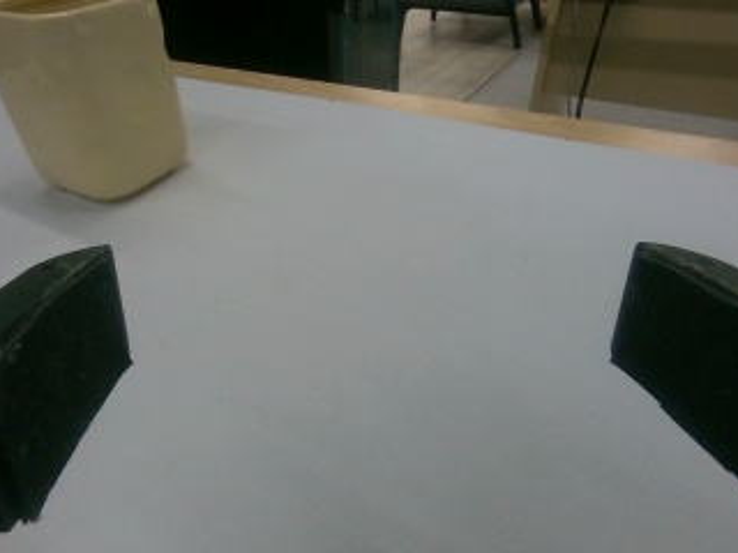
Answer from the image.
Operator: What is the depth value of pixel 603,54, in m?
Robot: 1.384 meters
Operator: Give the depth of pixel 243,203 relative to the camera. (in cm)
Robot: 31.2 centimeters
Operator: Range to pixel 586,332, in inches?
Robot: 8.7 inches
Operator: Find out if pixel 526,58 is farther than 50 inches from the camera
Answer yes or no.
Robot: Yes
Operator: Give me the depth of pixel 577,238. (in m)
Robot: 0.278 meters
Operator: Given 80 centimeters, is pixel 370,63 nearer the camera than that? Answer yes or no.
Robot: No
